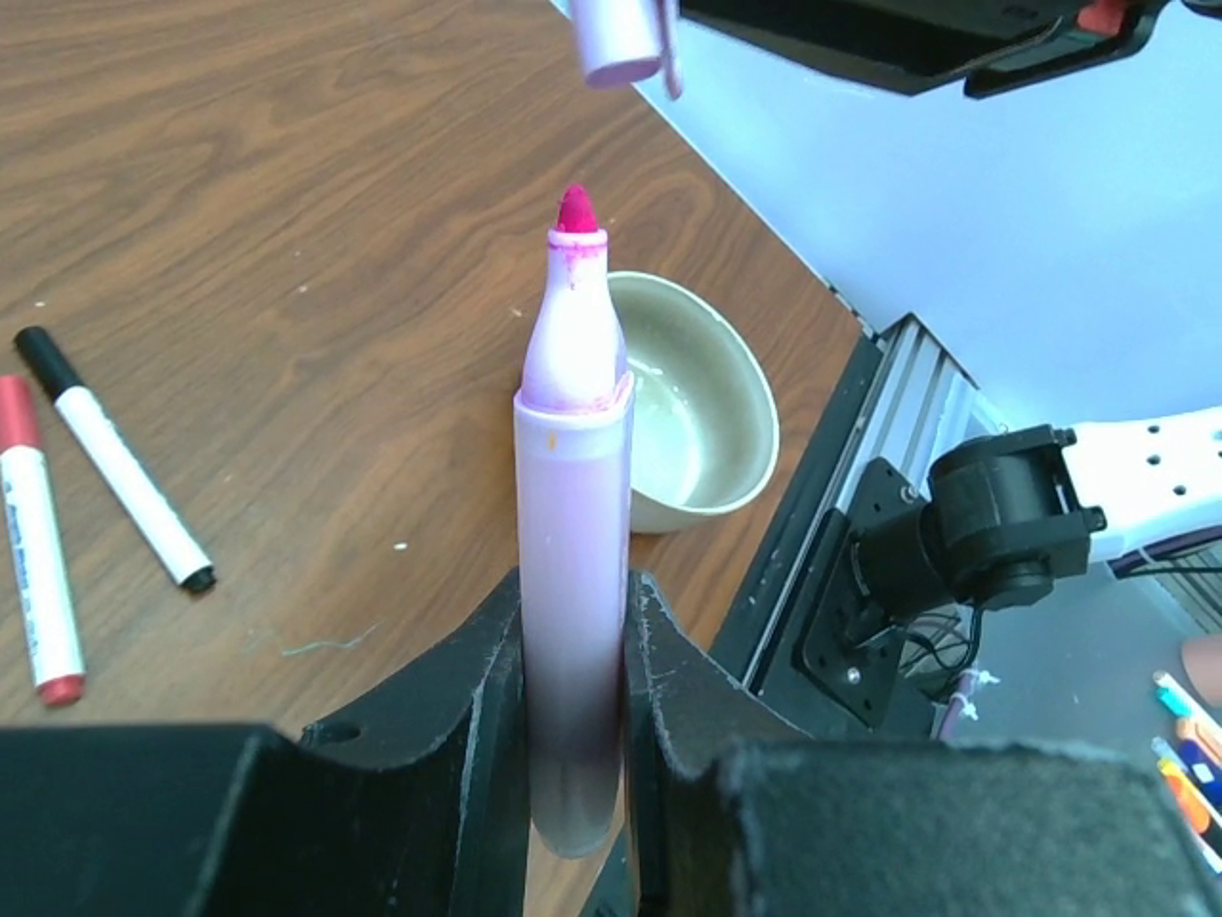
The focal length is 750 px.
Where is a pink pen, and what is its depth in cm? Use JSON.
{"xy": [575, 396], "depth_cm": 8.9}
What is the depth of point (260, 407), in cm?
33.1
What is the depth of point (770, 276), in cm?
60.2
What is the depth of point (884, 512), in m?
0.534
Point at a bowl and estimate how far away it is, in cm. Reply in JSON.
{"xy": [707, 425], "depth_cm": 45.6}
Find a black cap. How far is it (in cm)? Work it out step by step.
Location: (41, 352)
Endpoints: (23, 329), (66, 389)
Apparent span = √((66 − 23)² + (389 − 329)²) = 74 px
Real span ≈ 2.9 cm
Distance = focal length × real span ÷ apparent span = 750 × 2.9 ÷ 74 = 29.4 cm
